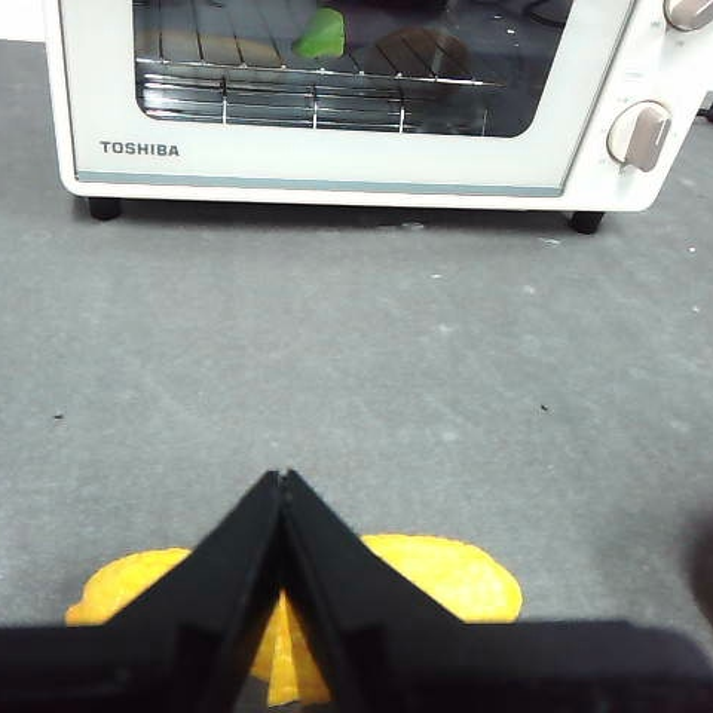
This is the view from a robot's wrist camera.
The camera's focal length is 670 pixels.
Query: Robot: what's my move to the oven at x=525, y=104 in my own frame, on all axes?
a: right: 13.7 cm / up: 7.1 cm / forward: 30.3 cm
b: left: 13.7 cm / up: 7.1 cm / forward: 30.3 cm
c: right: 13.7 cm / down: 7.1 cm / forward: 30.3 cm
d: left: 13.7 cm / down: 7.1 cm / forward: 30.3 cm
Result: a
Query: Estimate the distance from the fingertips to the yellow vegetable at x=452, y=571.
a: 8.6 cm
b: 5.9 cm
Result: a
